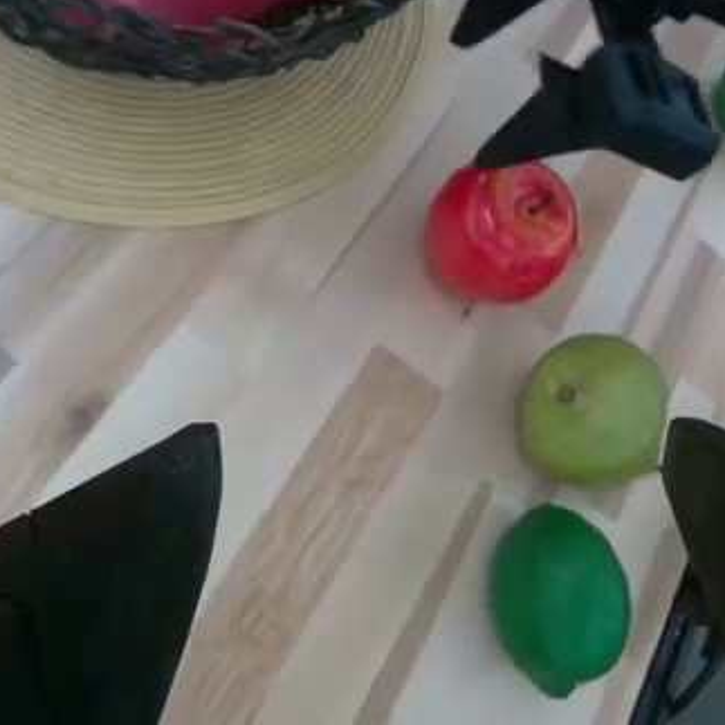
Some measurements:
My fingers need to get to the basket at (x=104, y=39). Left or right, up or down, forward or back, by how much each in cm?
Shift 12.0 cm to the left, 6.5 cm up and 21.5 cm forward.
From the fingertips, how far forward (along the gripper axis) is the green pear at (x=591, y=420) in cm?
22.9 cm more.
how much further forward from the gripper tips to the red apple at (x=501, y=230)
Use cm.
Roughly 26.3 cm ahead of the tips.
Give me the side offset to the green pear at (x=591, y=420), measured from the fingertips. Use cm.
9.6 cm to the right to line up with the green pear at (x=591, y=420).
Tell me the sideways offset of the red apple at (x=501, y=230) relative to the end effector. Use cm.
Probably 5.1 cm to the right.
